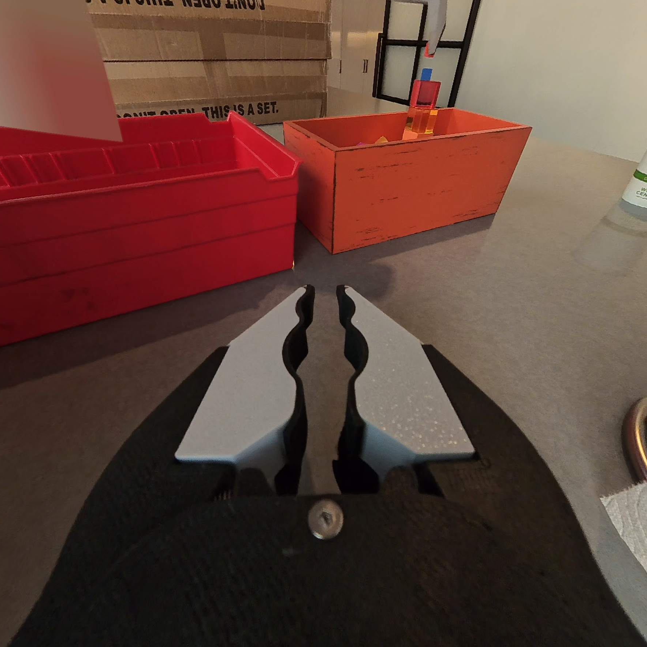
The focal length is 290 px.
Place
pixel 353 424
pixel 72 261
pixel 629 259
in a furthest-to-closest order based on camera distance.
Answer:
pixel 629 259 → pixel 72 261 → pixel 353 424

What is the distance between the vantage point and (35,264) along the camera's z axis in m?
0.191

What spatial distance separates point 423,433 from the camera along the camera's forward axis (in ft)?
0.225

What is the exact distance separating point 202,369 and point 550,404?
0.213m

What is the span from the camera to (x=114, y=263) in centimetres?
21.3

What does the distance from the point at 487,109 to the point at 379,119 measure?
237.8 cm

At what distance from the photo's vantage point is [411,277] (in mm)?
287

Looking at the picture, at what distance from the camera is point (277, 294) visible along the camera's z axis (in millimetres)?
269

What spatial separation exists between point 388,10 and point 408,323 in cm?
350.7

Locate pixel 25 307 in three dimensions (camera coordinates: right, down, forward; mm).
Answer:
(-204, -12, 207)

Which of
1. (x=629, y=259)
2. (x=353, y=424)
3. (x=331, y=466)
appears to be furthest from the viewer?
(x=629, y=259)

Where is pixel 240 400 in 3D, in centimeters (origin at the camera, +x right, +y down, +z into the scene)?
(-2.2, 2.0, 7.8)

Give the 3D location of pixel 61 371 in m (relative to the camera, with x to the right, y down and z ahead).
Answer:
(-0.180, 0.032, 0.209)

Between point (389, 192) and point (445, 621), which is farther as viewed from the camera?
point (389, 192)

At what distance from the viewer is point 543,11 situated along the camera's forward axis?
5.228ft

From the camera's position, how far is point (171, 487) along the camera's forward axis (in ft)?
0.198

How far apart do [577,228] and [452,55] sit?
2.639 m

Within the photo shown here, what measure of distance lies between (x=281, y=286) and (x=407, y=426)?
222 millimetres

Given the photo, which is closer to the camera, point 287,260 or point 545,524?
point 545,524

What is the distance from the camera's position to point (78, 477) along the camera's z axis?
161 mm

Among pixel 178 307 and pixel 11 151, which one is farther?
pixel 11 151

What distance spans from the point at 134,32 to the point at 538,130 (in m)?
2.266

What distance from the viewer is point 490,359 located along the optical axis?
0.216 m
